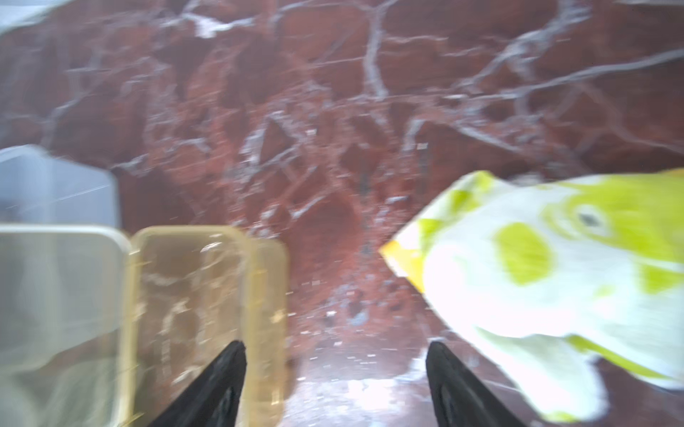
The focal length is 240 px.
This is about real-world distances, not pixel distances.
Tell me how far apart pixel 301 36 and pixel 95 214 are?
11.46 inches

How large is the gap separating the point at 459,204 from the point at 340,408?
0.191 metres

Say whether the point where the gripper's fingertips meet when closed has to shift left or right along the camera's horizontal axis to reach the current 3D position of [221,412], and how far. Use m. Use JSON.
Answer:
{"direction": "left", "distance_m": 0.037}

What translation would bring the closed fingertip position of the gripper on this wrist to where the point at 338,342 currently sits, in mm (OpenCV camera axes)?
(4, 55, 118)

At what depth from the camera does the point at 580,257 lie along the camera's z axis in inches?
5.18

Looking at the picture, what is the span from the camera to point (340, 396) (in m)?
0.210

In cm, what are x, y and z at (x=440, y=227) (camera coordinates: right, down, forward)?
(8.6, 1.0, 19.3)

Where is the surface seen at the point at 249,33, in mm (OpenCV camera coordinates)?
(-88, -177, 251)

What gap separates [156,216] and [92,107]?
155 mm

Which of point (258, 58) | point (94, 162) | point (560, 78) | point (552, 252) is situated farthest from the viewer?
point (94, 162)

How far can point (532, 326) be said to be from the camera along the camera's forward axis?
129 mm

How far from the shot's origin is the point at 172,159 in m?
0.258

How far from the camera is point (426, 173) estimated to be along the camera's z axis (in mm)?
210

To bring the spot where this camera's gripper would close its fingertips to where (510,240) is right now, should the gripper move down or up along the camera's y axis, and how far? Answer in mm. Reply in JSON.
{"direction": "up", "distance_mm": 37}

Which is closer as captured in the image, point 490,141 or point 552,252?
point 552,252

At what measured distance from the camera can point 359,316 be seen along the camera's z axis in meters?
0.211

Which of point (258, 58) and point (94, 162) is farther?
point (94, 162)

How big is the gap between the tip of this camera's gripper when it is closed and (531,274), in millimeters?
112

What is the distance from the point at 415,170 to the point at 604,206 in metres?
0.119

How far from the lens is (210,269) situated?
0.241 m

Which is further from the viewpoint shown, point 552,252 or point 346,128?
point 346,128

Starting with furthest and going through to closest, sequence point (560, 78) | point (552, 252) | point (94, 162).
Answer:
point (94, 162)
point (560, 78)
point (552, 252)

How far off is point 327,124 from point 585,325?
0.749 ft

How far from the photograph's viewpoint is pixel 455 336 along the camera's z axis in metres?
0.196

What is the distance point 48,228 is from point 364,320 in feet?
0.903

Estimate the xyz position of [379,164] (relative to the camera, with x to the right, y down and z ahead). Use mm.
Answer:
(42, -42, 218)

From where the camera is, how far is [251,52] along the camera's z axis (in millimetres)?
249
